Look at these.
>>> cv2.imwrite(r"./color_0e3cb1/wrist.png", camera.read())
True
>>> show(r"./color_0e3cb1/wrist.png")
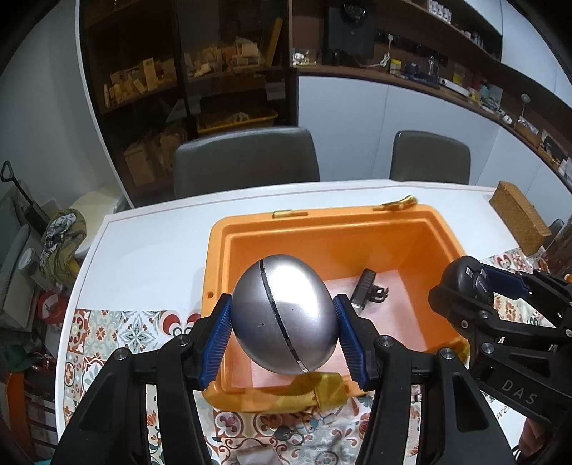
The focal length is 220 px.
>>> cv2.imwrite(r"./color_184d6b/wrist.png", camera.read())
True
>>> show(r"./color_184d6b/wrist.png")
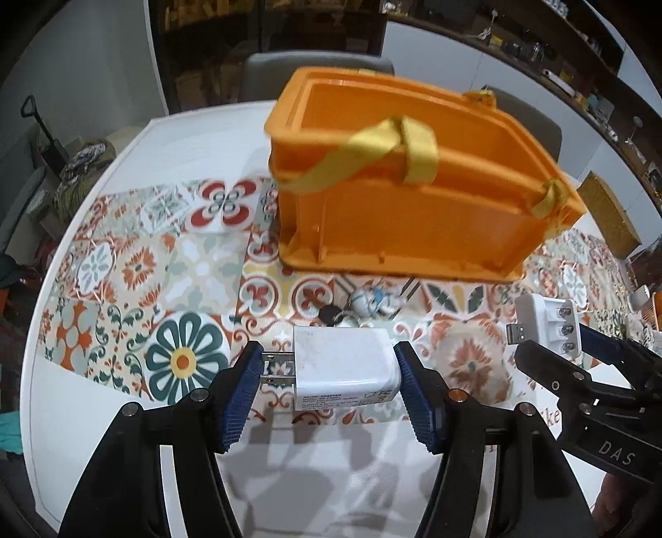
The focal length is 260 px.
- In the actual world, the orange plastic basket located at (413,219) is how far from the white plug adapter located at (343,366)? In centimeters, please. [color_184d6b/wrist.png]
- about 14.1 cm
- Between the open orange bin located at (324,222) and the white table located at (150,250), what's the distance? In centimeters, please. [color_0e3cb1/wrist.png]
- about 36.2 cm
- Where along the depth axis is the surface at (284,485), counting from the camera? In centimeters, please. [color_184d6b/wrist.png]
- about 15.7 cm
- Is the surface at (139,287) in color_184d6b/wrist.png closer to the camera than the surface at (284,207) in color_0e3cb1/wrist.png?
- yep
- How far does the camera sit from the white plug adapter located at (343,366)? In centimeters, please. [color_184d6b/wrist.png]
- about 9.9 cm
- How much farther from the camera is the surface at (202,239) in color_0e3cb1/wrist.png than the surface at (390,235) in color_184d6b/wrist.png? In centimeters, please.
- 20.3 cm
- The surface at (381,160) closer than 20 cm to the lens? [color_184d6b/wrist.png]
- yep
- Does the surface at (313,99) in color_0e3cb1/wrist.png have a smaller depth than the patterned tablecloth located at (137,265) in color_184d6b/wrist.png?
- nope
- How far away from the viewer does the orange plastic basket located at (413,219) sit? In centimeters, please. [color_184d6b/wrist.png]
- about 19.3 cm
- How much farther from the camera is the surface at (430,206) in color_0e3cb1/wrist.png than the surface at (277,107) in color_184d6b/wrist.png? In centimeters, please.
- 10.6 cm
